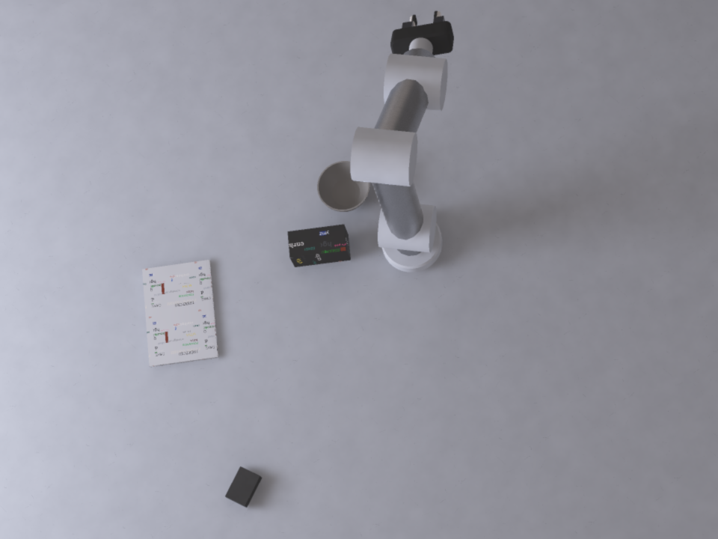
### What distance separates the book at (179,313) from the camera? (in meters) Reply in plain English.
From the viewpoint of this photo, the book at (179,313) is 3.80 m away.

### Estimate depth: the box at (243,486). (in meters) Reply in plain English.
The box at (243,486) sits 3.65 m from the camera.

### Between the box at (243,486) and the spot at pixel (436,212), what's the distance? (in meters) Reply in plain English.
The distance of the box at (243,486) from the spot at pixel (436,212) is about 0.72 m.

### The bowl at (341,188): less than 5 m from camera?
Yes

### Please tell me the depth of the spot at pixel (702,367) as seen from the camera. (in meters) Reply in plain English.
In camera coordinates, the spot at pixel (702,367) has a depth of 3.63 m.

